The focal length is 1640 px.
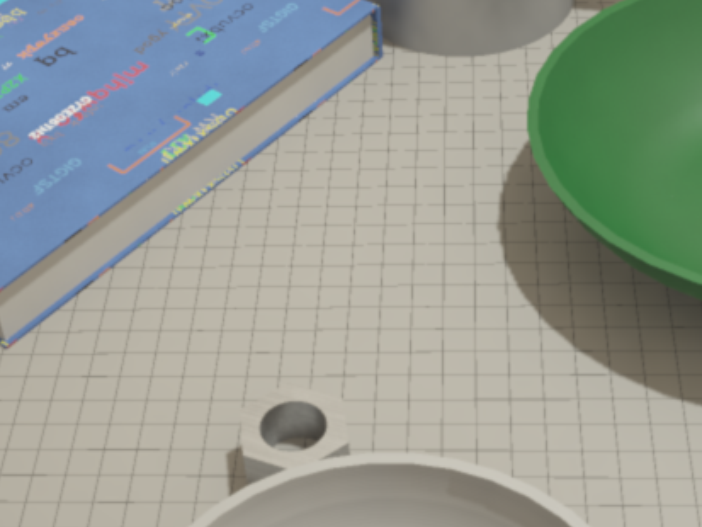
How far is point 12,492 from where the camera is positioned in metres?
0.409

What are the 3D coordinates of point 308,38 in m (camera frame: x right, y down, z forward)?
(-0.013, -0.070, 0.512)

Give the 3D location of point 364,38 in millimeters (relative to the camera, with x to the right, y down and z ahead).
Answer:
(4, -72, 528)

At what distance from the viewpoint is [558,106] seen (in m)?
0.467

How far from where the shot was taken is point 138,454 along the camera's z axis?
16.37 inches

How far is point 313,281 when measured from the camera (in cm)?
46.0

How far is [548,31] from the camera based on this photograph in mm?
540

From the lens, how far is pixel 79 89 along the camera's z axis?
50.0 cm

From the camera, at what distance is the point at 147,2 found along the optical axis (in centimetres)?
53.3

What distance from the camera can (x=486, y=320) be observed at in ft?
1.456

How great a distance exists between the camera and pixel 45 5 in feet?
1.759
